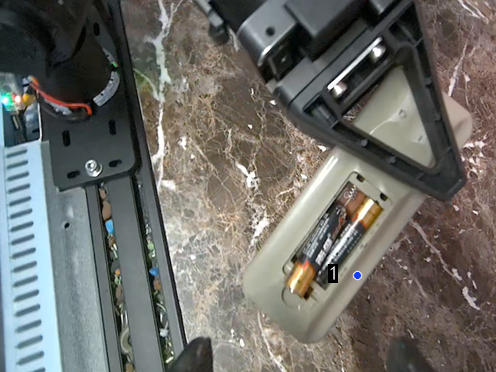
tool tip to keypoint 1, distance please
6.8 cm
